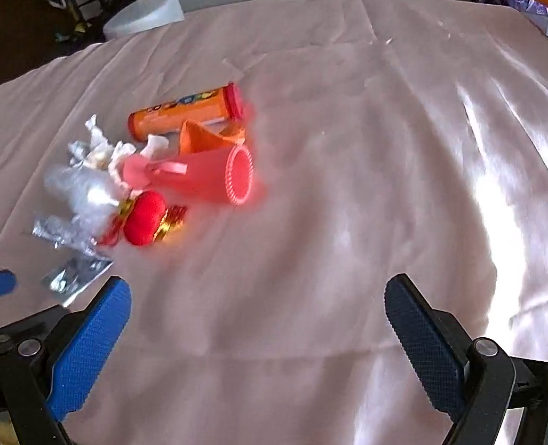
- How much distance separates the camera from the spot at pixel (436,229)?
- 0.173 meters
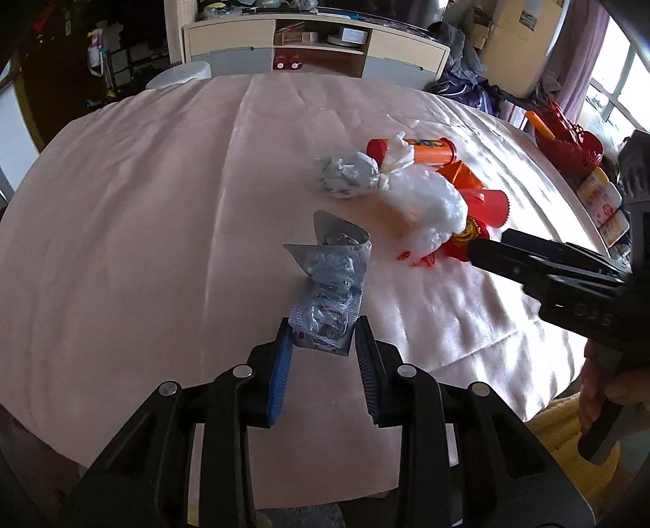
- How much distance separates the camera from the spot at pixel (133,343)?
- 0.108 meters
